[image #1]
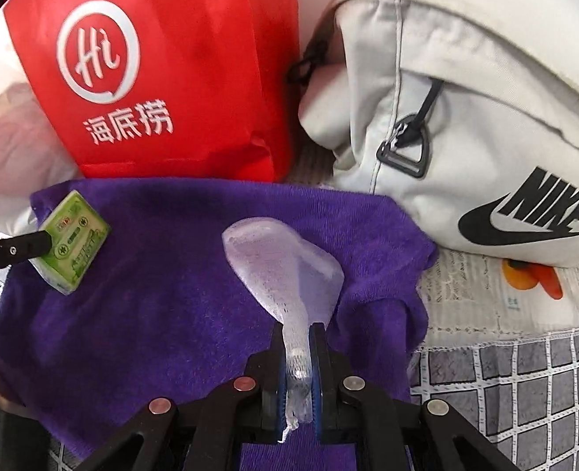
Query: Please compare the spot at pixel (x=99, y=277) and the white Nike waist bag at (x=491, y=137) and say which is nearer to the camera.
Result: white Nike waist bag at (x=491, y=137)
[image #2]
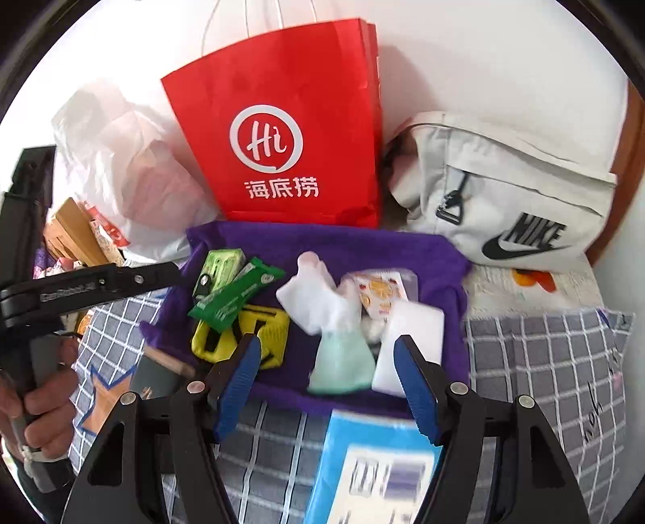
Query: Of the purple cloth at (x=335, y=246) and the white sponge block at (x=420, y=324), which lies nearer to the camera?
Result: white sponge block
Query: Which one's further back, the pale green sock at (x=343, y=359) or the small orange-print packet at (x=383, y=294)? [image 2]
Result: small orange-print packet
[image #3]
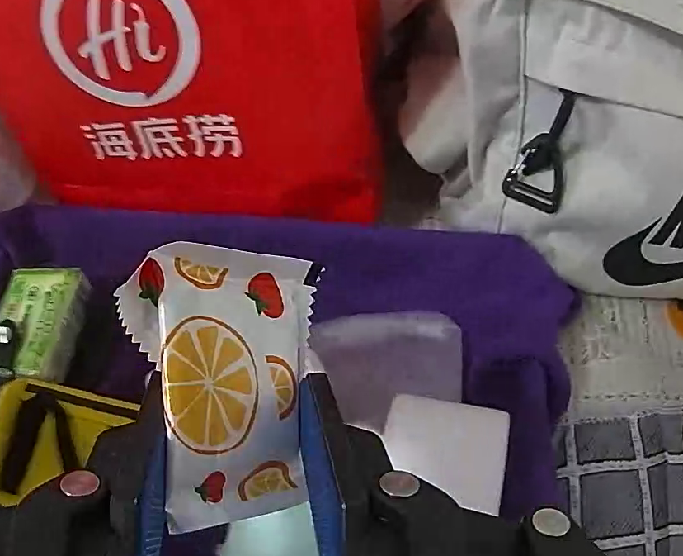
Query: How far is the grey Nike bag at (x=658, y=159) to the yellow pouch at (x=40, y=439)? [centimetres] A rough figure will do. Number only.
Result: 34
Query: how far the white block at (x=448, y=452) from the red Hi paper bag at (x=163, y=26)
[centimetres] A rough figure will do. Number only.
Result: 22
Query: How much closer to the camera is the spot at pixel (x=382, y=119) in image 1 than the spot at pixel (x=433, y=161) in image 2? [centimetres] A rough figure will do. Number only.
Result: 8
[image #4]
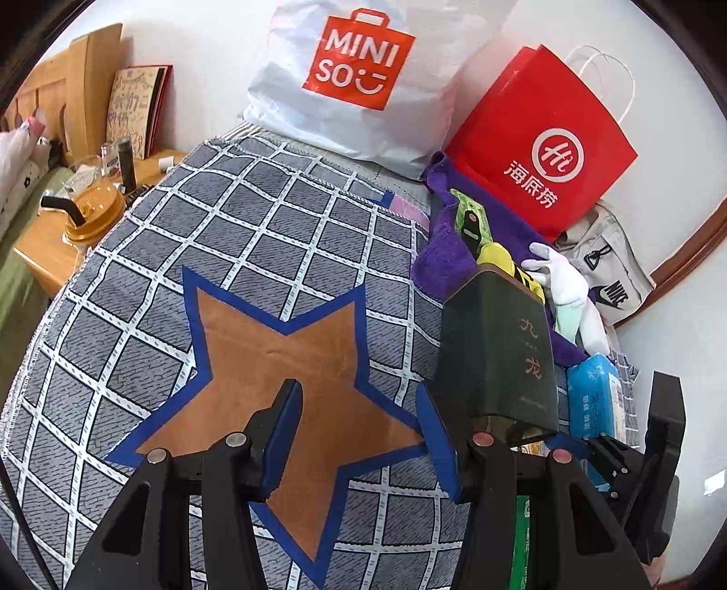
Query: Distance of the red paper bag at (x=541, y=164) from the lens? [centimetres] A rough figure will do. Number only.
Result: 28
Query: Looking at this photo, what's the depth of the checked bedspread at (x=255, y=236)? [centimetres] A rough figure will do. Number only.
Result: 19
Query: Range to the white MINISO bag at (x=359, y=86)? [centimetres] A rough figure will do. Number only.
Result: 20
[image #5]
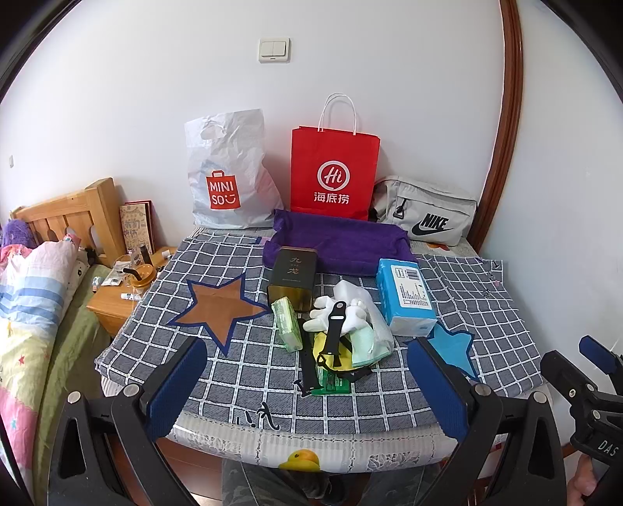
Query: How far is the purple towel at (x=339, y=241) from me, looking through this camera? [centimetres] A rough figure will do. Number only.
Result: 62
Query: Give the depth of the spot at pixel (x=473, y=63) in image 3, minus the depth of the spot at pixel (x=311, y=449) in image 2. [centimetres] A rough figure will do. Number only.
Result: 4
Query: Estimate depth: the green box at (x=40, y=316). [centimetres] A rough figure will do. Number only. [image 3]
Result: 26
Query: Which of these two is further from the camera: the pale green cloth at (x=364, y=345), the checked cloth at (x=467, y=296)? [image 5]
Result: checked cloth
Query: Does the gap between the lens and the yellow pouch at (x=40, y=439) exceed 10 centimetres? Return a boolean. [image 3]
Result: true
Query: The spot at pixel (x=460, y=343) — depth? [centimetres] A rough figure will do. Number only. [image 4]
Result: 18
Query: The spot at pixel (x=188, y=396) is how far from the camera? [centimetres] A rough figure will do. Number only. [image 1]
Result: 13
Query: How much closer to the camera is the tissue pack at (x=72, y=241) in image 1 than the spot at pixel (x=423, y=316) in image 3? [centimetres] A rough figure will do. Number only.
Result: 10
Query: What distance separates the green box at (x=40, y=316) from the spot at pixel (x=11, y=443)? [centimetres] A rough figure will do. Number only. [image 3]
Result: 8
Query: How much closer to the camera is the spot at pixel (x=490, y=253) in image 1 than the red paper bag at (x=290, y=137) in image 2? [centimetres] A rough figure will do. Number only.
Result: 5
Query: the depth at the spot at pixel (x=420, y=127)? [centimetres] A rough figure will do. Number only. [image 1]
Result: 14
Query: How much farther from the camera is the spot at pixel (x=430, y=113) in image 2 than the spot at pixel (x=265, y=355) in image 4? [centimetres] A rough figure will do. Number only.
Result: 5
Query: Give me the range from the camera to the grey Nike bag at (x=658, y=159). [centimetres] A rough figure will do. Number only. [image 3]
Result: 21
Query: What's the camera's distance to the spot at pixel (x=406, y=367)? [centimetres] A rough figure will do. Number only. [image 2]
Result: 10
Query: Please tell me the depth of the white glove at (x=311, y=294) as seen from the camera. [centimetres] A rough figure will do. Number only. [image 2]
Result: 22
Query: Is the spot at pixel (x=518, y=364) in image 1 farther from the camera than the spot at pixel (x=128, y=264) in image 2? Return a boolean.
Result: false
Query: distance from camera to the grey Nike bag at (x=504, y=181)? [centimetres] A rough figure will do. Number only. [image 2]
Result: 20
